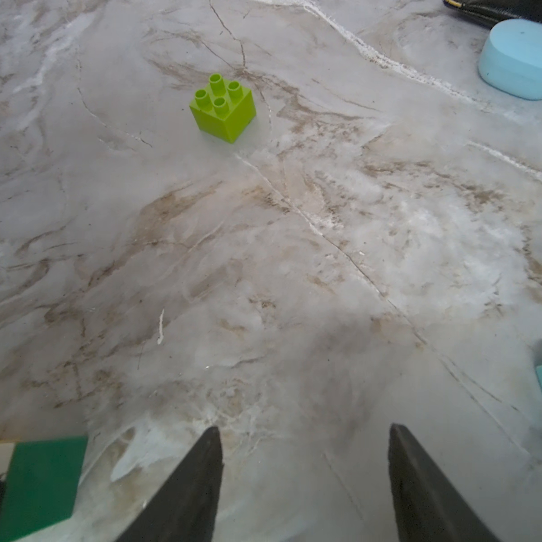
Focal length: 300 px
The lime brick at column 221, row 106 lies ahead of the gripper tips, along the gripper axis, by 0.16 meters.
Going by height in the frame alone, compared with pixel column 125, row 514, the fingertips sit higher.
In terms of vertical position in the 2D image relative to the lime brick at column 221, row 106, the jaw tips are further down.
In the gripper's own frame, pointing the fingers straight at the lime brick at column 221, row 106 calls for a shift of 0.06 meters to the left and 0.09 meters up.
